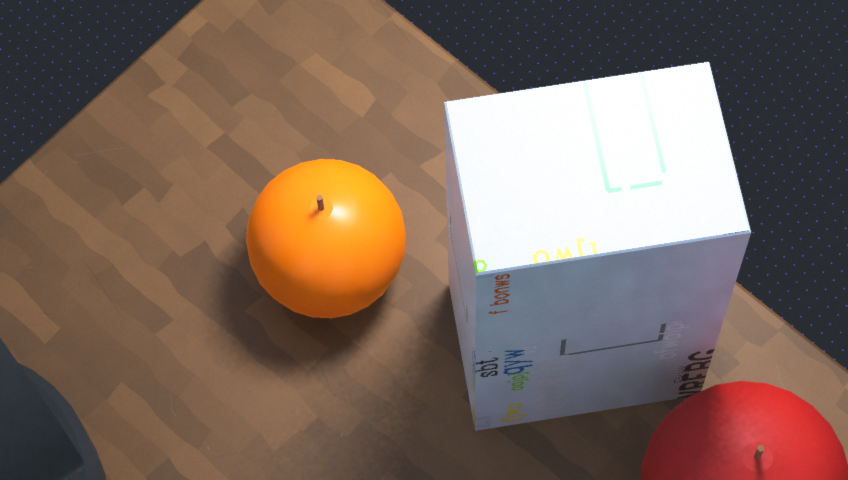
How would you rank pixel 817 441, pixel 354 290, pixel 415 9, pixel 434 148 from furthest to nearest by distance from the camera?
pixel 415 9 → pixel 434 148 → pixel 354 290 → pixel 817 441

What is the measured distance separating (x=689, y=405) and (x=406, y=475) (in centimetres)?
12.4

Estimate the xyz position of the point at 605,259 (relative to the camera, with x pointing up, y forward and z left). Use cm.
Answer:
(-0.7, 68.4, -6.1)

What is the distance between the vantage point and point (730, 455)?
748mm

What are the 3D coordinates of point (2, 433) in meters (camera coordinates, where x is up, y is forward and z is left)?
(-0.066, 0.690, 0.143)

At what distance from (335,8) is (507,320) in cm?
24.2

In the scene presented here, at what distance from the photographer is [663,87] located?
2.312ft

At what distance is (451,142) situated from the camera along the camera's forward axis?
69.9 cm

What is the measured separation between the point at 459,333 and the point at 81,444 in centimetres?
15.9

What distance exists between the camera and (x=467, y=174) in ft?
2.273

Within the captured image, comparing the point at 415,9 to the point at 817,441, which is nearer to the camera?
the point at 817,441

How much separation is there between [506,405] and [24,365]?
8.00 inches

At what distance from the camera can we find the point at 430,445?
2.718 feet

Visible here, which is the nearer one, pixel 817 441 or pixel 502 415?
pixel 817 441

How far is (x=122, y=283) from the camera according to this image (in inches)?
33.86

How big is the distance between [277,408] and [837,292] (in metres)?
0.754

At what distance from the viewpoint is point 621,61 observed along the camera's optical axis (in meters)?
1.577

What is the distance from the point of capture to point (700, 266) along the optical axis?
0.704 meters

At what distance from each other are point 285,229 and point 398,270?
0.176 ft

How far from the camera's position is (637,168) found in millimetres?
692

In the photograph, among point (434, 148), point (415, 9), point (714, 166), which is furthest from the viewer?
point (415, 9)

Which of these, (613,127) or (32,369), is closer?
(613,127)

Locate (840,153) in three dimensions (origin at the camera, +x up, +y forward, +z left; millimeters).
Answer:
(66, 1541, -316)
